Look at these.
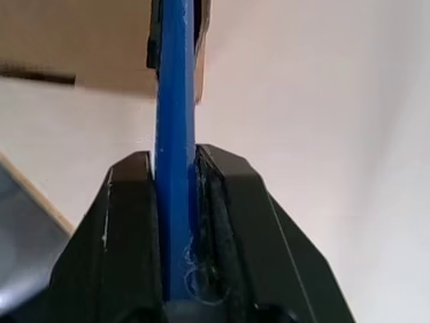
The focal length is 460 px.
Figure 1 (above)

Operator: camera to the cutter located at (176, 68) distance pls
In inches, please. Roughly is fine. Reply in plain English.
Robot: Estimated at 3 inches.
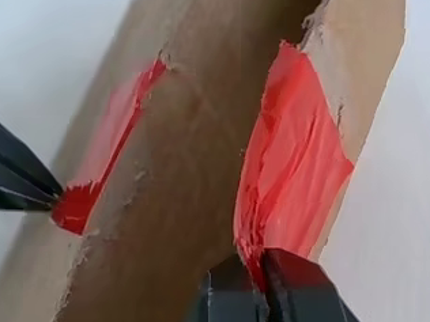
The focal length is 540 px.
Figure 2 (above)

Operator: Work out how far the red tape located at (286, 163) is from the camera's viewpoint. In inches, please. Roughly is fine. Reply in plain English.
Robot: It's 4 inches away.
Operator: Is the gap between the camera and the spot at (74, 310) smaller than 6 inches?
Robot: Yes.
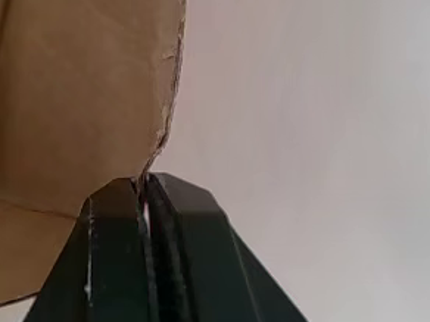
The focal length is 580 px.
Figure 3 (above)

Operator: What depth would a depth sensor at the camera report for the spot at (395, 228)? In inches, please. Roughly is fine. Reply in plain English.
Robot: The camera is 5 inches from the spot at (395, 228).
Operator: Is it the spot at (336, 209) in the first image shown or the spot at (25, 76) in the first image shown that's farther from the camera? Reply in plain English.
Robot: That's the spot at (336, 209) in the first image shown.
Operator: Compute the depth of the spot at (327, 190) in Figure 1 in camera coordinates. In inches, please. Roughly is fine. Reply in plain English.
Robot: It's 8 inches away.
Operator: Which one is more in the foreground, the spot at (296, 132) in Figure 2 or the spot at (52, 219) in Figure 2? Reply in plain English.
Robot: I'd say the spot at (296, 132) in Figure 2.
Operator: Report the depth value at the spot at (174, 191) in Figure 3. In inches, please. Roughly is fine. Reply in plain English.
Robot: I'd say 3 inches.
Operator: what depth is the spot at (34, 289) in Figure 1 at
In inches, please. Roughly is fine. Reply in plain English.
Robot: It's 16 inches away.
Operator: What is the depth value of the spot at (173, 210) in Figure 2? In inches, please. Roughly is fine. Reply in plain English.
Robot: It's about 4 inches away.
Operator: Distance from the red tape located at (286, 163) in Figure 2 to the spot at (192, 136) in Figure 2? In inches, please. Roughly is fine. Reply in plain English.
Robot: Straight line: 1 inch.
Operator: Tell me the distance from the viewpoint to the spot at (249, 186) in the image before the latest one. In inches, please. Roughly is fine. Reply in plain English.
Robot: Roughly 4 inches.
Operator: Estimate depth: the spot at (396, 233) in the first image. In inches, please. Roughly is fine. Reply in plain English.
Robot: Roughly 8 inches from the viewpoint.
